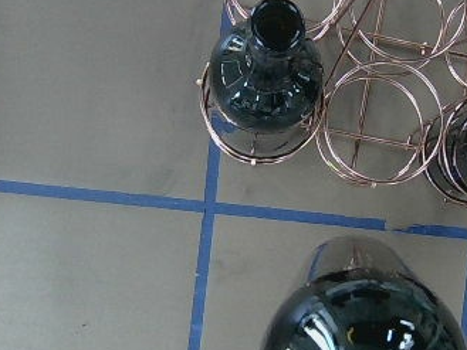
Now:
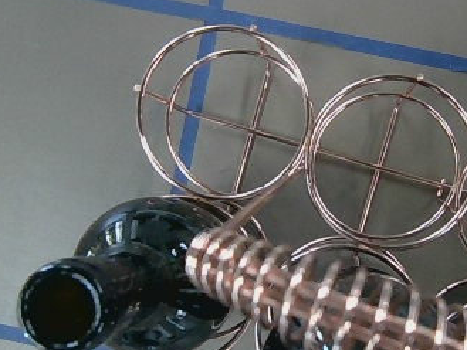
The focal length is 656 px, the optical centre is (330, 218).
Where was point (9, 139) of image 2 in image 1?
[78, 35]
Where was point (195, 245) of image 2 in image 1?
out of view
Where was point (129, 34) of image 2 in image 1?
out of view
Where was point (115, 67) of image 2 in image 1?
out of view
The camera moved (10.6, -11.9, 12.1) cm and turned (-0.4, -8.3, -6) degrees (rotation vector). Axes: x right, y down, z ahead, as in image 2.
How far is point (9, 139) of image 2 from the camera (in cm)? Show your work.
Same point in image 1: (78, 35)
Lens distortion: small
With the camera's turn undone = (78, 35) rotated by (0.4, 8.3, 6) degrees = (201, 18)
Shift in x = 201 − 9 = 192 px
Pixels from centre = 201 − 330 = -129 px
Depth = (focal length × move right − pixels from centre × move ahead) ÷ shift = (656 × 10.6 − (-129) × 12.1) ÷ 192 = (6953.6 − (-1560.9)) ÷ 192 = 8514.5 ÷ 192 = 44.3 cm
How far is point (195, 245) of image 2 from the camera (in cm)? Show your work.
Same point in image 1: out of view, so can't triangulate
Depth ≈ 12.9 cm
